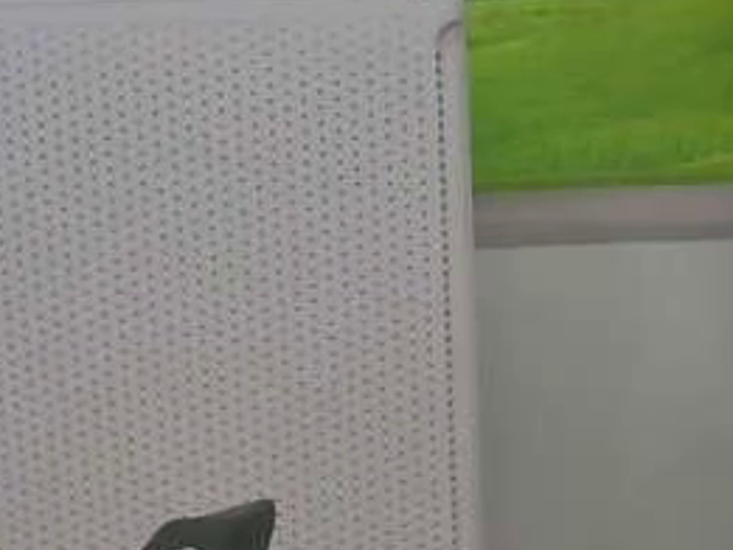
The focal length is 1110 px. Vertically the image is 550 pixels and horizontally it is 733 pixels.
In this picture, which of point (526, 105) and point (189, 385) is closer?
point (189, 385)

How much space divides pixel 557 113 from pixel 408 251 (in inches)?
22.61

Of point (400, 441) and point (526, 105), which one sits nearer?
point (400, 441)

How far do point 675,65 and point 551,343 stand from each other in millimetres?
458

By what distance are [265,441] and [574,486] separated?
69.4 cm

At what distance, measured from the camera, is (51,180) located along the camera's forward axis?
1.179 m

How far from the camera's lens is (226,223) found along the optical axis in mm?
1169

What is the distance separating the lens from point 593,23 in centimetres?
160.3

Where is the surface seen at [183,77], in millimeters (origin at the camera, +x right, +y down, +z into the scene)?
(-183, -201, 1150)

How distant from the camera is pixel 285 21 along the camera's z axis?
113.3cm

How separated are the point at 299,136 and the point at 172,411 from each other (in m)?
0.324

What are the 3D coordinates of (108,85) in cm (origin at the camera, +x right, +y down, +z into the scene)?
(-26.0, -19.3, 115.8)

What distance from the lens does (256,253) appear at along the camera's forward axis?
1171 mm

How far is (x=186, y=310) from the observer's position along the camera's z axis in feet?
3.895

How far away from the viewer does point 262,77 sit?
1.143m

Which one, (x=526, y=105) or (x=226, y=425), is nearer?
(x=226, y=425)

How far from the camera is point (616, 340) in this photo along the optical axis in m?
1.676

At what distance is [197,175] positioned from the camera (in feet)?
3.819

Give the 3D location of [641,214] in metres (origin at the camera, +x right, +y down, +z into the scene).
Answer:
(0.417, -0.090, 1.639)

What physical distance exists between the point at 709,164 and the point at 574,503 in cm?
57.0

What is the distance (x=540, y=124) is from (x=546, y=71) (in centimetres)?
7.9
